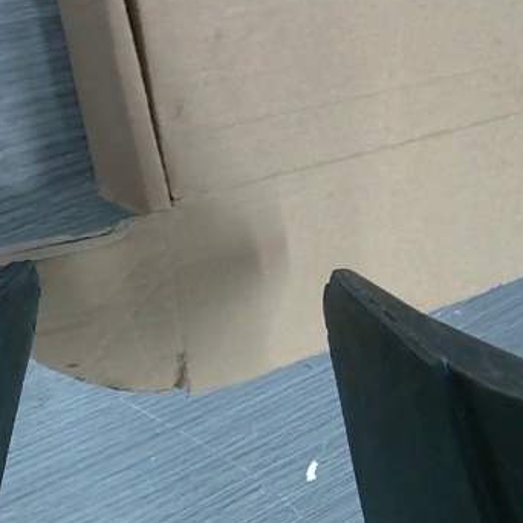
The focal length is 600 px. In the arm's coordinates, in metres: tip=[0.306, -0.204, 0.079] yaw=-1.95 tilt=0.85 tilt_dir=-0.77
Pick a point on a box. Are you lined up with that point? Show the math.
Box: pixel (369, 54)
Going straight down, the gripper lands at: (166, 266)
Error right in the image ≈ 0.060 m
Error up in the image ≈ 0.057 m
Image right, in the arm's axes = (cos(yaw), sin(yaw)) = (cos(-1.95), sin(-1.95)) = (-0.370, -0.929)
Image up, in the arm's axes = (-sin(yaw), cos(yaw)) = (0.929, -0.370)
Move = error right * image right + error up * image up = 0.060 * (-0.370, -0.929) + 0.057 * (0.929, -0.370) = (0.031, -0.077) m
Goal = tip + move = (0.306, -0.204) + (0.031, -0.077) = (0.337, -0.281) m
Distance to move = sqrt(0.031^2 + (-0.077)^2) = 0.083 m
Lined up (within 0.02 m)? 0.083 >= 0.02, so no
